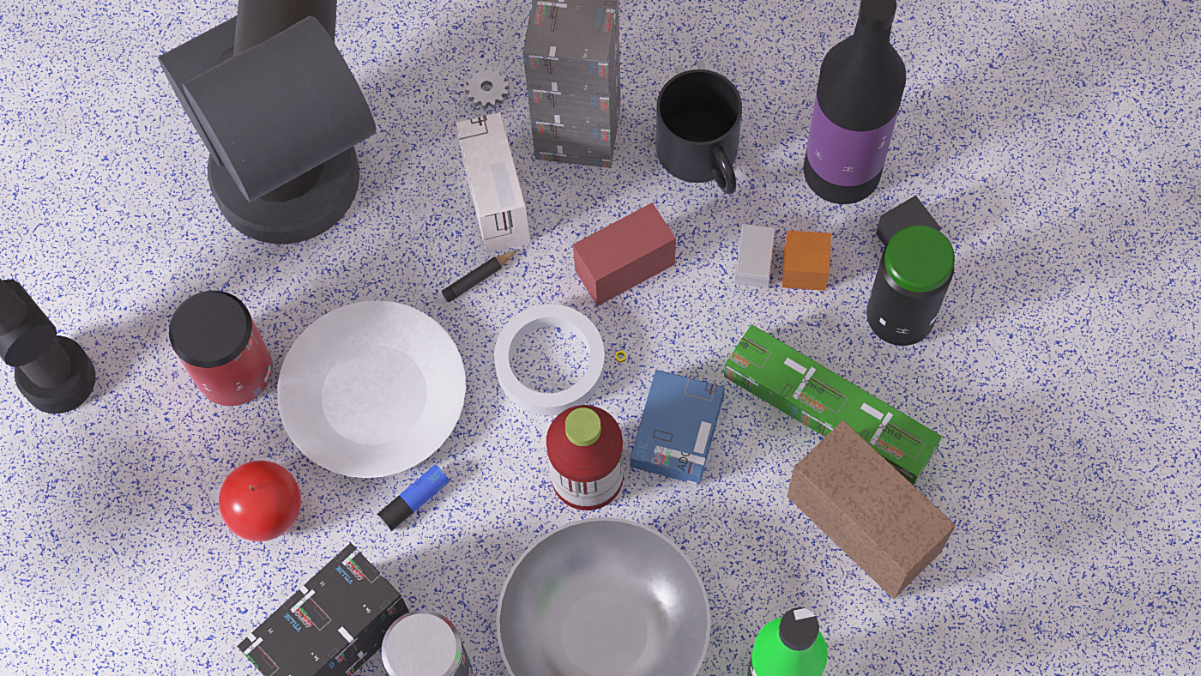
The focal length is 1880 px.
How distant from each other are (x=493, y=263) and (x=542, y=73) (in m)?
0.204

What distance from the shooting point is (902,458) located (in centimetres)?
168.6

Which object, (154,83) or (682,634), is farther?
(154,83)

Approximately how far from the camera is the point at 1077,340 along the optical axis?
5.790 feet

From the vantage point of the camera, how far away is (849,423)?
1.699 meters

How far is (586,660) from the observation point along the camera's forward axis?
5.443ft

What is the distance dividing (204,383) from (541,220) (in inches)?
14.12

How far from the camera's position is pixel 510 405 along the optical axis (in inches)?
68.99

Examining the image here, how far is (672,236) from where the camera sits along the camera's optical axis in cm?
174.6

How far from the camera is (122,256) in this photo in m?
1.816

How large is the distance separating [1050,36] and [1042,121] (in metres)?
0.097

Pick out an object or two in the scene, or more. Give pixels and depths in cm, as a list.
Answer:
- block (755, 255): 177.6 cm
- bottle (855, 109): 164.7 cm

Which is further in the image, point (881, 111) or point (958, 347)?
point (958, 347)

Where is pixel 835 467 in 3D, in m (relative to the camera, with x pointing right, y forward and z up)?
(0.203, 1.629, -0.112)

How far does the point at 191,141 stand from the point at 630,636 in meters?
0.659

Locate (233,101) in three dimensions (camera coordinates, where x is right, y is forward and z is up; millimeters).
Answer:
(-289, 1485, 186)

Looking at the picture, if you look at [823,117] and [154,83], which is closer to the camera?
[823,117]

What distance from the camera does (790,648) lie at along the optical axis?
56.85 inches
